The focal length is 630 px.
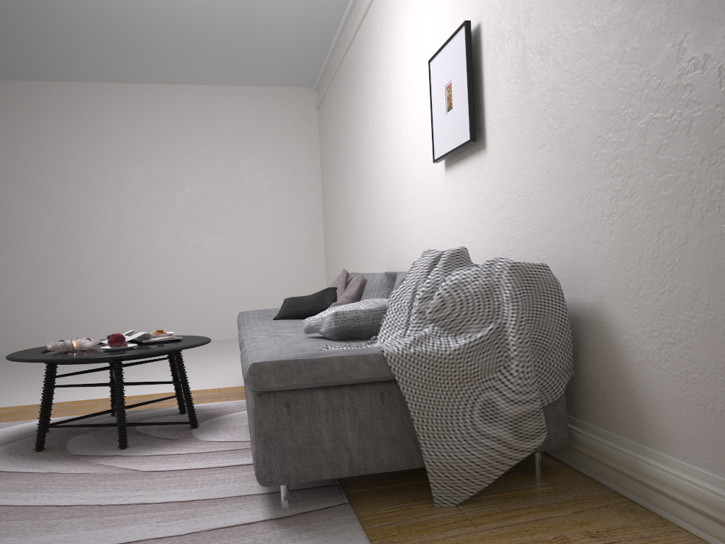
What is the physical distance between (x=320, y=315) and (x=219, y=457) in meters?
0.75

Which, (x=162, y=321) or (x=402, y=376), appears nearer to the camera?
(x=402, y=376)

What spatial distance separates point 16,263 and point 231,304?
2.49m

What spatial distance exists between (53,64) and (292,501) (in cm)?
663

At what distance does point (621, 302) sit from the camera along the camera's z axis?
1987mm

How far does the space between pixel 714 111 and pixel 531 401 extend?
982 mm

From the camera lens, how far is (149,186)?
7.72m

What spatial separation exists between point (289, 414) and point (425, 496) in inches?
21.3

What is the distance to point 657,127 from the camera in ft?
5.85

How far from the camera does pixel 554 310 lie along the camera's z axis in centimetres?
215

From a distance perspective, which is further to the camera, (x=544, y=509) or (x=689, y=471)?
(x=544, y=509)

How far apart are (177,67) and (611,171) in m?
6.39

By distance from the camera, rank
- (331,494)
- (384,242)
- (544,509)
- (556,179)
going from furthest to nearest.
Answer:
(384,242) > (556,179) > (331,494) > (544,509)

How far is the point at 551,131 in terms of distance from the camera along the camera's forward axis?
2367mm

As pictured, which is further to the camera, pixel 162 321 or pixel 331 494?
pixel 162 321

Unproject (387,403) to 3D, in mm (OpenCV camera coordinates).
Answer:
(0, 421, 2021)

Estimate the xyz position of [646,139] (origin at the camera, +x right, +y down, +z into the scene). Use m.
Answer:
(0.76, -0.39, 1.84)

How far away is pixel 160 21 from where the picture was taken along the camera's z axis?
5.91m

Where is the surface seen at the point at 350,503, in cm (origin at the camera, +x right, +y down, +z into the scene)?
(-12, 75, 205)

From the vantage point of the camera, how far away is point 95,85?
299 inches

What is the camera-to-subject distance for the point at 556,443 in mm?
2164

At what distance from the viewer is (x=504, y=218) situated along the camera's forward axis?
9.20 feet

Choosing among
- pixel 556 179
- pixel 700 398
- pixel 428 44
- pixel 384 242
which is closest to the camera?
pixel 700 398
